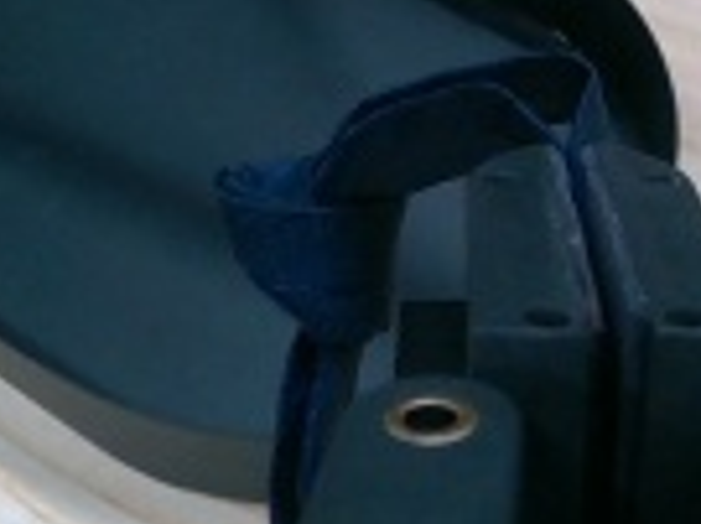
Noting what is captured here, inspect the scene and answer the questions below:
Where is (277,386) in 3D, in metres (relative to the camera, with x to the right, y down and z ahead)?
(-0.014, 0.025, 0.235)

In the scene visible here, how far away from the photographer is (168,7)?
30.4 centimetres

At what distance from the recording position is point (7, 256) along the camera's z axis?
26.0cm

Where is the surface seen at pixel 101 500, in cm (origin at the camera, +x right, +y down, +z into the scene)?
(-4.7, 4.6, 22.6)

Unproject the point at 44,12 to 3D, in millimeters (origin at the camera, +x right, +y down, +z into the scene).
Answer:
(-80, -66, 306)

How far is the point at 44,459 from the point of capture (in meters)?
0.232

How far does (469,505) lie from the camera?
0.211 ft

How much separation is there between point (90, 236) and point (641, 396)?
7.88 inches

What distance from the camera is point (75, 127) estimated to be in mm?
281

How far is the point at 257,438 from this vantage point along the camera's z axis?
0.196 meters

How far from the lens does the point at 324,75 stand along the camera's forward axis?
11.20 inches

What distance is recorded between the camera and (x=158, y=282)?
0.252m

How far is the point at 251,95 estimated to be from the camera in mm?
283

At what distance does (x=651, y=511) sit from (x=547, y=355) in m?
0.013
